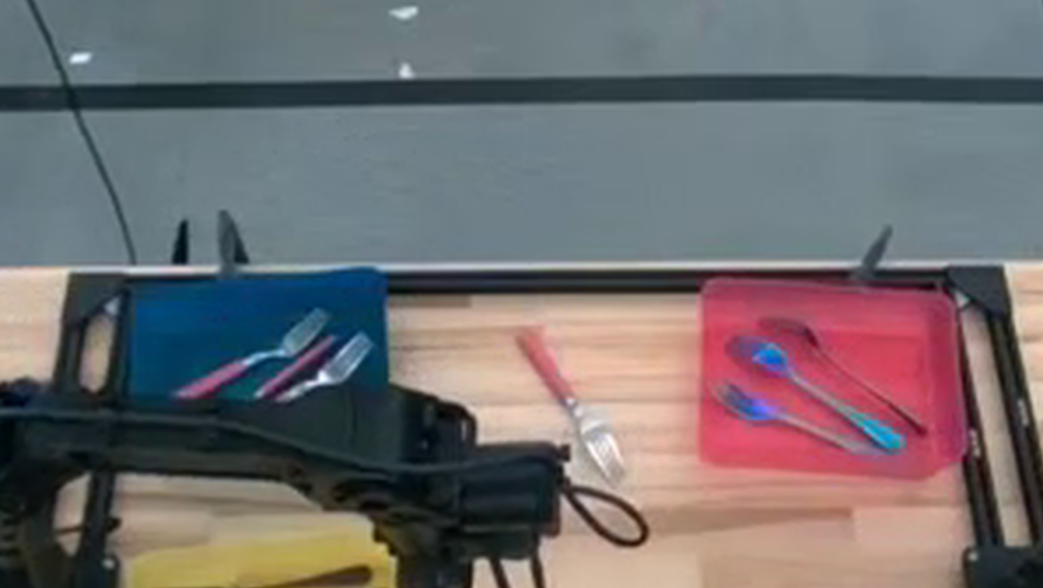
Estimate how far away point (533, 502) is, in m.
0.706
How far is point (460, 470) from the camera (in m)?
0.702
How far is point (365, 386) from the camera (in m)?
0.669
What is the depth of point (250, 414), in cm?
66.2
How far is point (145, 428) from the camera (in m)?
0.650
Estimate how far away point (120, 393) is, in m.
0.657
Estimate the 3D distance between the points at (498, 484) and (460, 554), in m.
0.104
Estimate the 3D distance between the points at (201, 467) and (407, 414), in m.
0.127
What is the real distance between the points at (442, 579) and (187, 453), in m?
0.242
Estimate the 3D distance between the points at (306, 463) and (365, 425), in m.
0.041
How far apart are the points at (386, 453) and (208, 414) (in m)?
0.109
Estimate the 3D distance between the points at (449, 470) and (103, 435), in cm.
20.5
